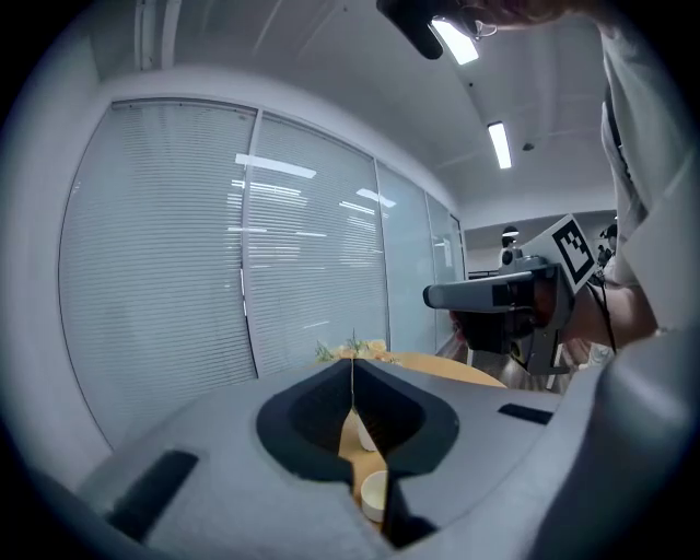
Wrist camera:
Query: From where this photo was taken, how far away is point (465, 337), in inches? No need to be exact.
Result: It's about 6in away.
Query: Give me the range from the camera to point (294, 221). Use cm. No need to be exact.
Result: 93cm or so.
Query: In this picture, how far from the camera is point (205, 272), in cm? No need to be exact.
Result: It's about 63cm away.
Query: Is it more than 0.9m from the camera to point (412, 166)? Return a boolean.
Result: true
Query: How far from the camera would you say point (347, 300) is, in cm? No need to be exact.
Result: 115cm.
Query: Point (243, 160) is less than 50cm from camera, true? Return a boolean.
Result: false
